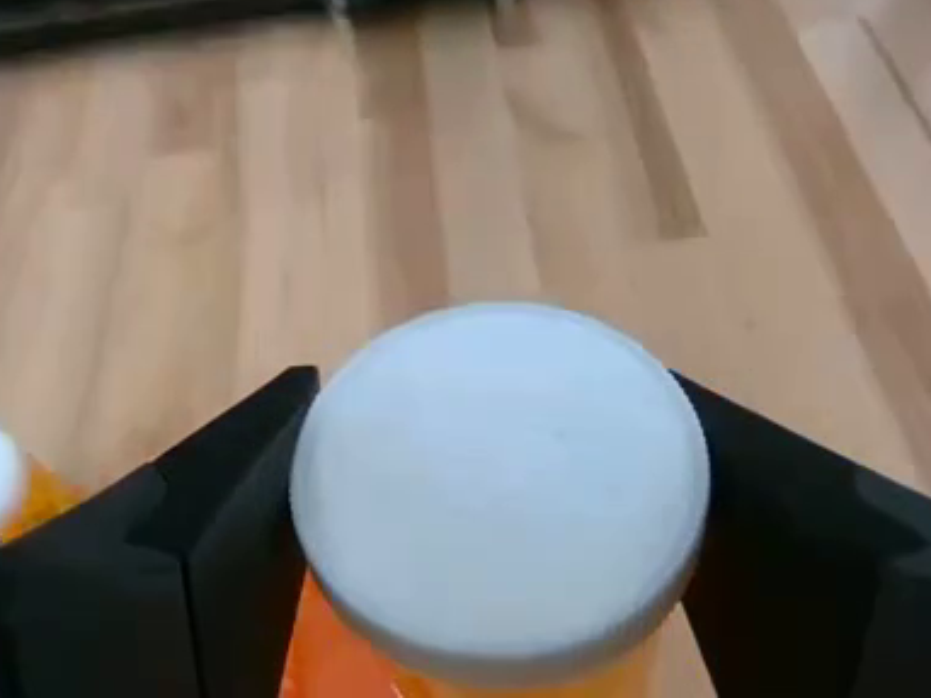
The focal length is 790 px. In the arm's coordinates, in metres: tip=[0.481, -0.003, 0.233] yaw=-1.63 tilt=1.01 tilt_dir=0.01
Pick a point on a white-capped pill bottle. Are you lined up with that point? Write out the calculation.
White-capped pill bottle: at (500, 461)
Where the gripper would land if lowered vertically: (487, 405)
Gap right in the picture ≈ 0.001 m
Gap up in the picture ≈ -0.017 m
Picture right, in the arm's axes = (cos(yaw), sin(yaw)) = (cos(-1.63), sin(-1.63)) = (-0.059, -0.998)
Picture up, in the arm's axes = (-sin(yaw), cos(yaw)) = (0.998, -0.059)
Move = gap right × picture right + gap up × picture up = 0.001 × (-0.059, -0.998) + (-0.017) × (0.998, -0.059) = (-0.017, 0.000) m
Goal = tip + move = (0.481, -0.003) + (-0.017, 0.000) = (0.464, -0.003) m
Distance to move = √((-0.017)² + 0.000²) = 0.017 m
Lined up (within 0.02 m)? 0.017 < 0.02, so yes
